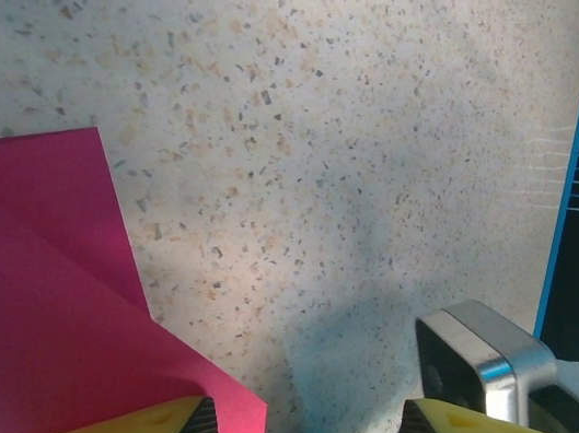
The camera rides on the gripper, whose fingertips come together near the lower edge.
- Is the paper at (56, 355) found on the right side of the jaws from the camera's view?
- No.
